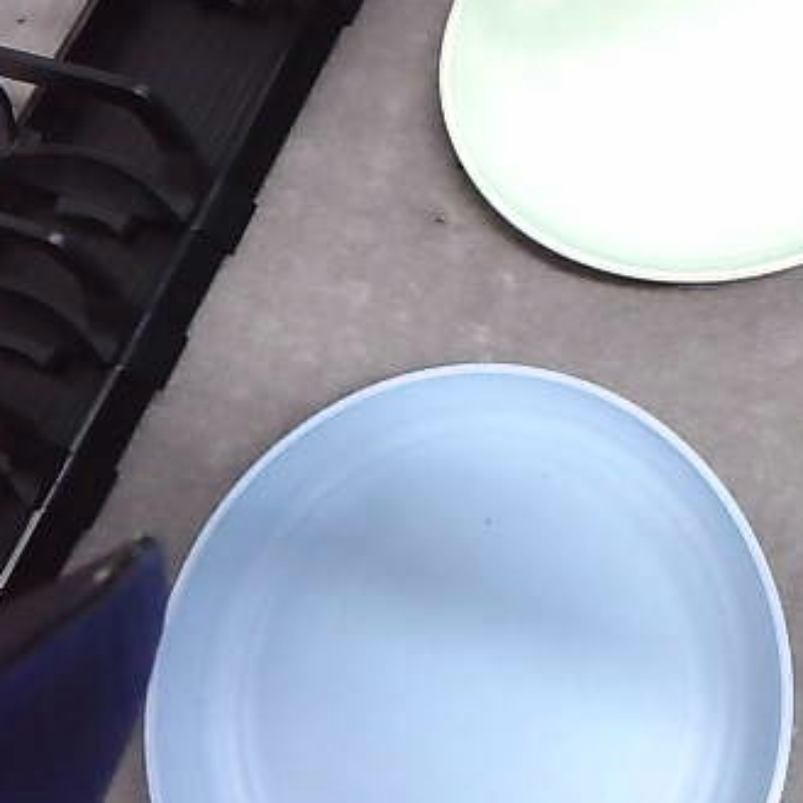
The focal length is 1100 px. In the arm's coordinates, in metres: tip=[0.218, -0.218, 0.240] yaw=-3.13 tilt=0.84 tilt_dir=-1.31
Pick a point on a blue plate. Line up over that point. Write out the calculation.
Blue plate: at (472, 660)
Going straight down, the gripper lands at: (738, 748)
Offset right in the picture: about -0.083 m
Offset up in the picture: about 0.030 m
Picture right, in the arm's axes = (cos(yaw), sin(yaw)) = (cos(-3.13), sin(-3.13)) = (-1.000, -0.012)
Picture up, in the arm's axes = (-sin(yaw), cos(yaw)) = (0.012, -1.000)
Move = offset right * picture right + offset up * picture up = -0.083 * (-1.000, -0.012) + 0.030 * (0.012, -1.000) = (0.083, -0.029) m
Goal = tip + move = (0.218, -0.218) + (0.083, -0.029) = (0.301, -0.247) m
Distance to move = sqrt(0.083^2 + (-0.029)^2) = 0.088 m
Already lined up (within 0.02 m)? 0.088 >= 0.02, so no
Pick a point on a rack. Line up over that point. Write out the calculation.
Rack: at (62, 242)
Going straight down, the gripper lands at: (738, 748)
Offset right in the picture: about -0.202 m
Offset up in the picture: about 0.157 m
Picture right, in the arm's axes = (cos(yaw), sin(yaw)) = (cos(-3.13), sin(-3.13)) = (-1.000, -0.012)
Picture up, in the arm's axes = (-sin(yaw), cos(yaw)) = (0.012, -1.000)
Move = offset right * picture right + offset up * picture up = -0.202 * (-1.000, -0.012) + 0.157 * (0.012, -1.000) = (0.204, -0.155) m
Goal = tip + move = (0.218, -0.218) + (0.204, -0.155) = (0.422, -0.373) m
Distance to move = sqrt(0.204^2 + (-0.155)^2) = 0.256 m
Already lined up (within 0.02 m)? 0.256 >= 0.02, so no
